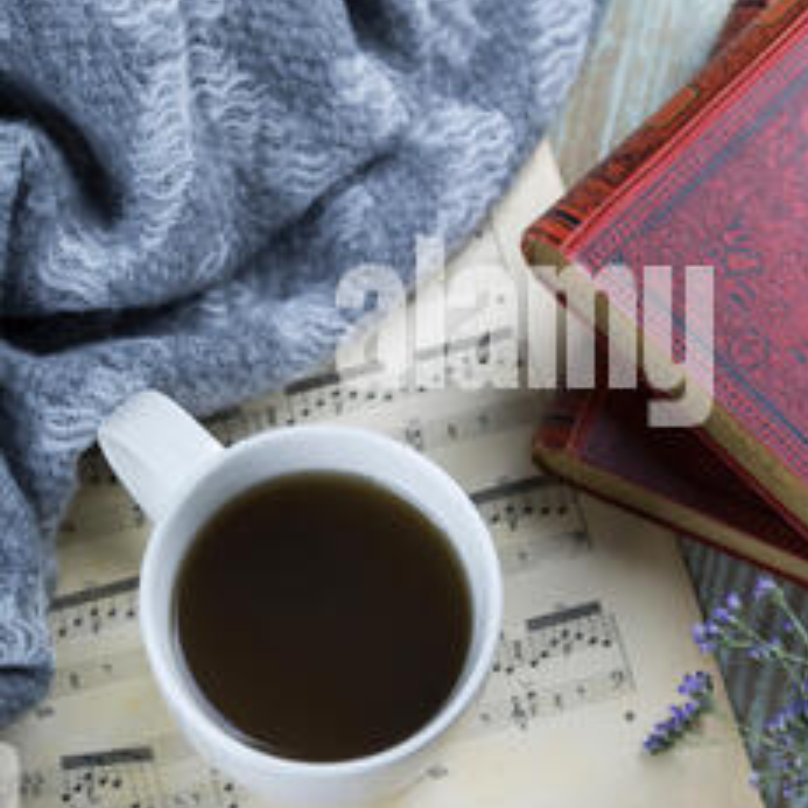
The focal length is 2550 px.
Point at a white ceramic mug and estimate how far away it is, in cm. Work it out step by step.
Pixel: (201, 491)
Edges: (145, 393), (428, 764)
Span in the image = sqrt((428 - 145)**2 + (764 - 393)**2) = 467 px
True span ~ 11.0 cm
Depth = focal length * true span / span in the image = 2550 * 11.0 / 467 = 60.1 cm
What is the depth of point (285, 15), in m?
0.650
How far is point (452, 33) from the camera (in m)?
0.686
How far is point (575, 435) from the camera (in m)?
0.656
